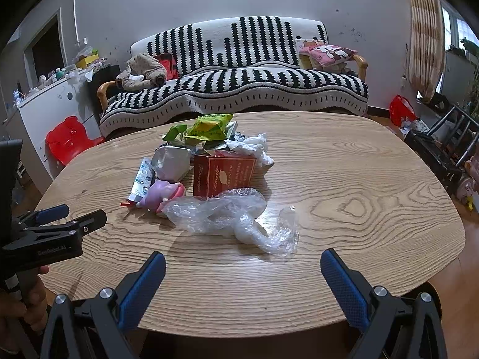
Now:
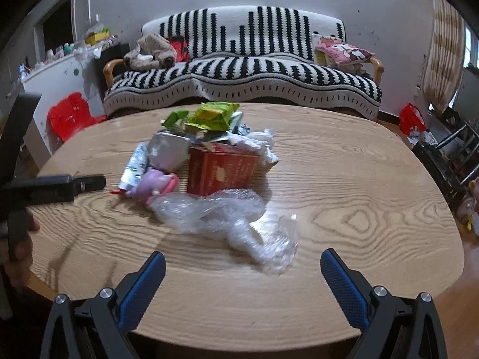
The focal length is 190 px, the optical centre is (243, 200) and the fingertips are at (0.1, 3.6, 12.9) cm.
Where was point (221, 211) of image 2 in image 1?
[226, 209]
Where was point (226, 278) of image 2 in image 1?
[237, 269]
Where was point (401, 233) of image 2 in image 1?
[397, 214]
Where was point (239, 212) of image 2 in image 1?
[243, 208]
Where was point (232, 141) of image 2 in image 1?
[231, 146]
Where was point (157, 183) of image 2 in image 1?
[165, 191]
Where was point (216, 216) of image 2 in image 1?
[222, 215]
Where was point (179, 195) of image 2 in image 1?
[187, 198]
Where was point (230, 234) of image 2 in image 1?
[236, 229]
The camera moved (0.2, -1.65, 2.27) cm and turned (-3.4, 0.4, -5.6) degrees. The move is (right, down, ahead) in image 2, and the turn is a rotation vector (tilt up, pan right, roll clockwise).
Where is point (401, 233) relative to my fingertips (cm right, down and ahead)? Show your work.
Same point in image 1: (397, 214)
Lens distortion: noticeable, but triangulation still works here
With the camera's turn undone = (397, 214) rotated by (3.4, -0.4, 5.6) degrees = (393, 217)
Parallax in y = 217 - 233 = -16 px
Pixels from centre = 217 - 200 = 17 px
Depth = (focal length * move down - pixels from centre * move ahead) / parallax = (190 * (-1.65) - 17 * 2.27) / (-16) = (-313.5 - 38.59) / (-16) = -352.09 / (-16) = 22.0 cm
Right of the camera ≈ 25.2 cm
Down from the camera ≈ 5.2 cm
Offset = (right, down, depth) - fingertips = (25.2, 5.2, 22.0) - (0.1, 3.6, 12.9) = (25.1, 1.6, 9.1) cm
Between the fingers? no
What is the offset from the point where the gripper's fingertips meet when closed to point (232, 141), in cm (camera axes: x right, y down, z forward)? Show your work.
Same point in image 1: (231, 146)
Lens distortion: small
With the camera's turn undone = (231, 146) rotated by (3.4, -0.4, 5.6) degrees = (235, 133)
Parallax in y = 133 - 141 = -8 px, too small to triangulate
Depth by eye ≈ 20.7 cm
Right of the camera ≈ -1.2 cm
Down from the camera ≈ -6.7 cm
Offset = (right, down, depth) - fingertips = (-1.2, -6.7, 20.7) - (0.1, 3.6, 12.9) = (-1.3, -10.3, 7.8) cm
Between the fingers? no
